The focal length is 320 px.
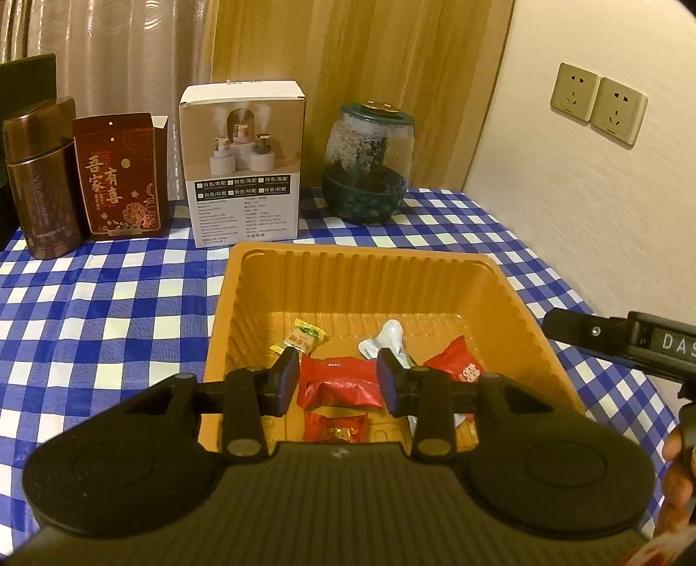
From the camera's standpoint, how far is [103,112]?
0.912 metres

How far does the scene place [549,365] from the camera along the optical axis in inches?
8.85

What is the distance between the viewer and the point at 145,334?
0.265 metres

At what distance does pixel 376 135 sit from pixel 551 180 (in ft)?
1.050

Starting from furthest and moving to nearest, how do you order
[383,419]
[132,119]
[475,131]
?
[475,131] > [132,119] > [383,419]

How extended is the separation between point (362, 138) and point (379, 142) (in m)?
0.023

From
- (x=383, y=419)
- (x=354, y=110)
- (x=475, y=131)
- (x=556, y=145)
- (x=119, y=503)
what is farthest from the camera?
(x=475, y=131)

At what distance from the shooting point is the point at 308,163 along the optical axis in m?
0.498

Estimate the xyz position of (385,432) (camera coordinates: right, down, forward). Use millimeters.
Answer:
(36, 124, 234)

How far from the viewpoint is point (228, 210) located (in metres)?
0.361

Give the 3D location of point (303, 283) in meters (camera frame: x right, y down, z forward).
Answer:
(-0.034, 0.008, 0.308)

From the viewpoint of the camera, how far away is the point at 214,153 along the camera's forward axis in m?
0.312

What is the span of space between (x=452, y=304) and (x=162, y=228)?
0.371m

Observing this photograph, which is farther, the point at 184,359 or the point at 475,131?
the point at 475,131

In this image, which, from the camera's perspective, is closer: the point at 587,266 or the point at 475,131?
the point at 587,266

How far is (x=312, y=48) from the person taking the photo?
38.2 cm

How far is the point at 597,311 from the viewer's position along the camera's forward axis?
0.391m

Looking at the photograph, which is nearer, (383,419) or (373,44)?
(383,419)

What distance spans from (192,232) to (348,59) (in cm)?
33.9

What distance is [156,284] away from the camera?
0.317 meters

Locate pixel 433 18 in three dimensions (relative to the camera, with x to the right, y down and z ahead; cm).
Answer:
(15.4, -42.1, 39.2)

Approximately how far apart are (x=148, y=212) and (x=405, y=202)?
41.4cm

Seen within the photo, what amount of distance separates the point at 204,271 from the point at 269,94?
0.208 meters
